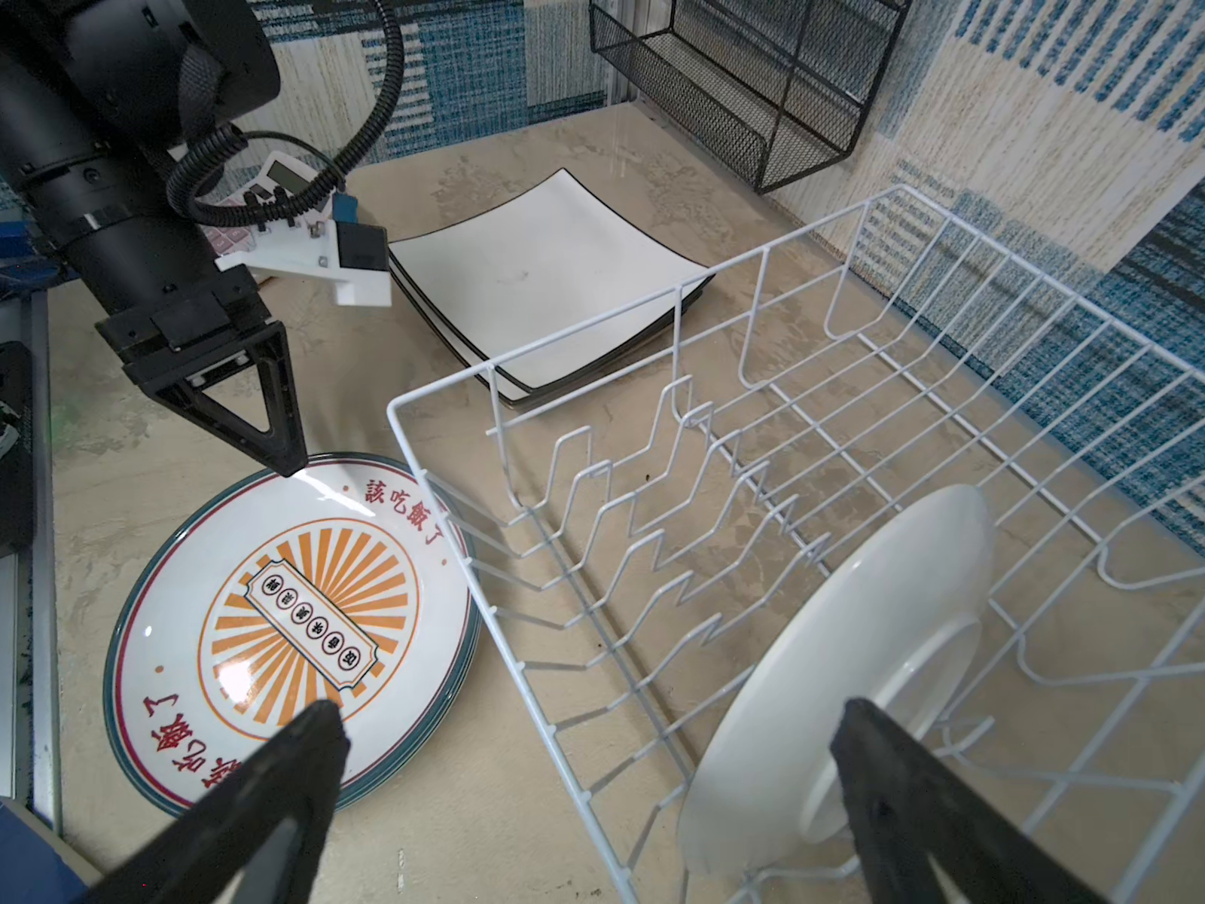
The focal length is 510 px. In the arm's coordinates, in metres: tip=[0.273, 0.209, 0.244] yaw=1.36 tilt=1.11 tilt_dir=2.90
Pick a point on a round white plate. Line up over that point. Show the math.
Round white plate: pixel (300, 597)
Spot straight below the gripper: (558, 814)
Gap right in the picture ≈ -0.164 m
Gap up in the picture ≈ 0.104 m
Picture right, in the arm's axes = (cos(yaw), sin(yaw)) = (cos(1.36), sin(1.36)) = (0.209, 0.978)
Picture up, in the arm's axes = (-sin(yaw), cos(yaw)) = (-0.978, 0.209)
Move = gap right × picture right + gap up × picture up = -0.164 × (0.209, 0.978) + 0.104 × (-0.978, 0.209) = (-0.136, -0.139) m
Target = tip + move = (0.273, 0.209) + (-0.136, -0.139) = (0.137, 0.070) m
Length of the move = √((-0.136)² + (-0.139)²) = 0.194 m
Already lined up (within 0.02 m)? 0.194 ≥ 0.02, so no
